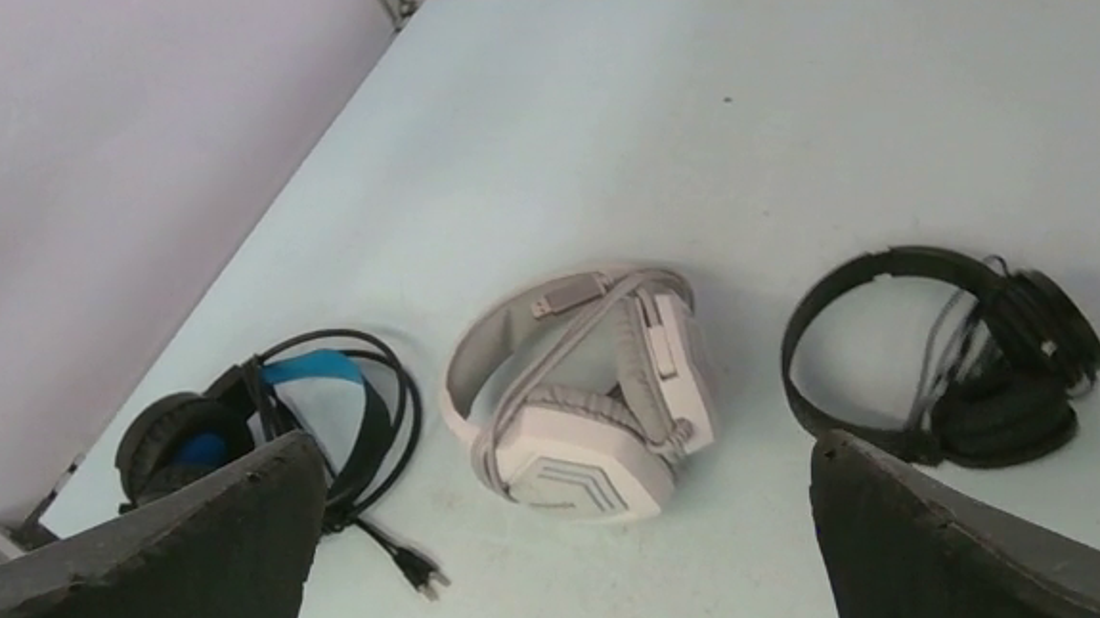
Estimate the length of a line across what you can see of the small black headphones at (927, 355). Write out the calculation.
Actual size: about 17.2 cm
Endpoints: (789, 322), (1085, 393)
Size in pixels = sqrt((1085 - 789)^2 + (393 - 322)^2) = 304 px
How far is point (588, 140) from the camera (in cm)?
73.1
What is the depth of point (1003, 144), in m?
0.570
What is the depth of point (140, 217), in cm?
83.5
